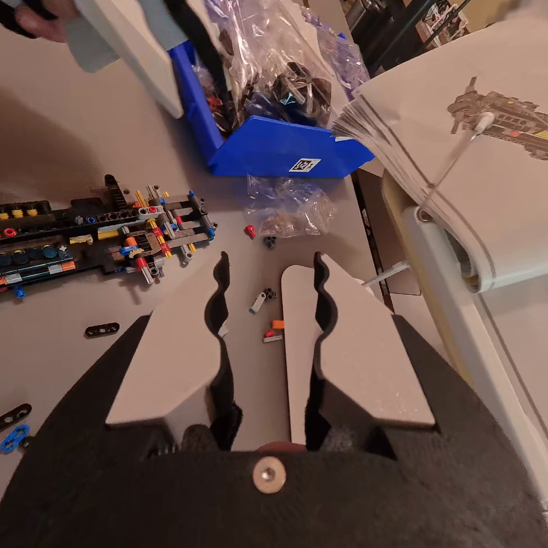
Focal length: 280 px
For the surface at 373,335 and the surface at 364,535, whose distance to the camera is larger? the surface at 373,335
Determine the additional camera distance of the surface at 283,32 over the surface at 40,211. 11.1 centimetres
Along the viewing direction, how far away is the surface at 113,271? 23.8 centimetres
